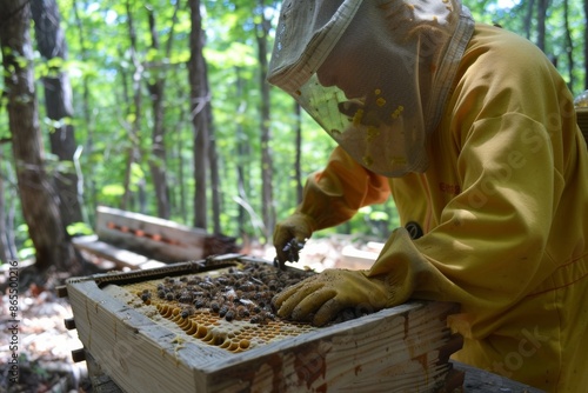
**Give me the range from the camera to the yellow glove located at (355, 286). Give it in inches. Answer in a sentence.**
The z-distance from the camera to the yellow glove located at (355, 286) is 31.6 inches.

**Which one is more distant from the lens: the surface at (443, 8) or the surface at (376, 334)? Answer in a sentence.**
In this photo, of the surface at (443, 8) and the surface at (376, 334), the more distant one is the surface at (443, 8).

**Looking at this photo, what's the depth of the surface at (335, 40) (inches)? Answer in a sentence.**
The surface at (335, 40) has a depth from the camera of 35.0 inches.

**Checking: how far is the surface at (532, 206) from my camera right now (inches)? Answer in a sentence.**
The camera depth at the surface at (532, 206) is 30.5 inches.

